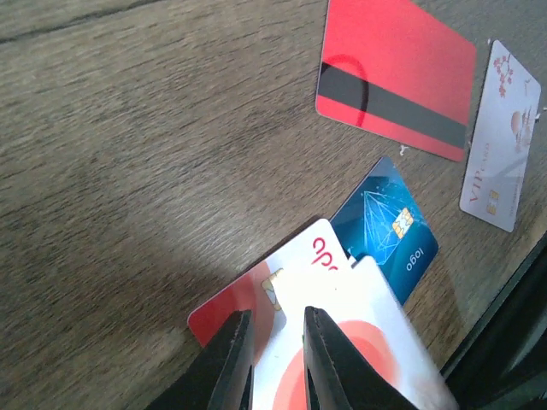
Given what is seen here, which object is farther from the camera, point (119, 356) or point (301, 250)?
point (301, 250)

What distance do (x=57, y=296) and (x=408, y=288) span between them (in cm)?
12.2

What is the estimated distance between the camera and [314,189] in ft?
0.364

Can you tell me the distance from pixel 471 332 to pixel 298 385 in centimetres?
10.9

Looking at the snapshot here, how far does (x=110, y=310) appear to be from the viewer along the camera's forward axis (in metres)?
0.081

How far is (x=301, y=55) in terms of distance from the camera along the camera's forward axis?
0.345 ft

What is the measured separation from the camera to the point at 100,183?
79mm

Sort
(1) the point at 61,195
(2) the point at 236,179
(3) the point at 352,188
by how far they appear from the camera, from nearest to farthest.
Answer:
1. (1) the point at 61,195
2. (2) the point at 236,179
3. (3) the point at 352,188

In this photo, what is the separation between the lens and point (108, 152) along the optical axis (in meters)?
0.079

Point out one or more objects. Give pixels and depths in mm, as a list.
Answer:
- red card (397, 72): 128 mm
- red-and-white card (244, 299): 99 mm
- blue card (385, 225): 128 mm
- white card marked VIP (504, 137): 171 mm
- desk (129, 171): 82 mm

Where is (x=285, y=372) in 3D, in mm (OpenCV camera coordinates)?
(3, 53, 107)

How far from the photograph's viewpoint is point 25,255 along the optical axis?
72mm

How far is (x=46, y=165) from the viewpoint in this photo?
7.3cm

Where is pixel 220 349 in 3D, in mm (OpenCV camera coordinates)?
(-12, 29, 69)

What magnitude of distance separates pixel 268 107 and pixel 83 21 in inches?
1.97

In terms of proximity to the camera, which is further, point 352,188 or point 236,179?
point 352,188

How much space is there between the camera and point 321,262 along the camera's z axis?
0.112 metres

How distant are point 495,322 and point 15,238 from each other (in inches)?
8.44
